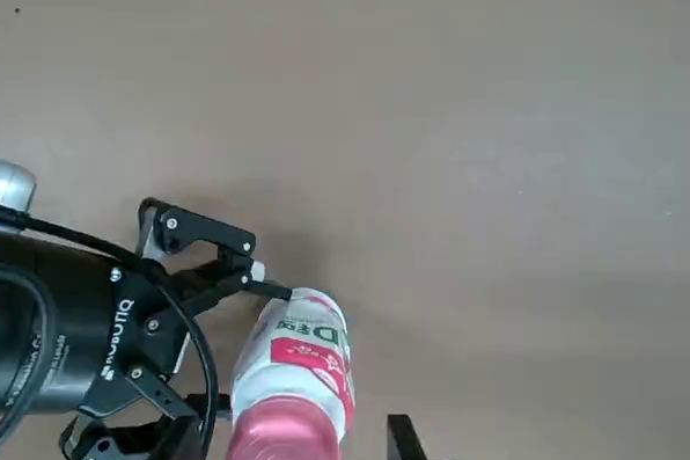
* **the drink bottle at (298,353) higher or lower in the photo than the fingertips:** higher
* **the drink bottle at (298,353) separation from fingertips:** 4 centimetres
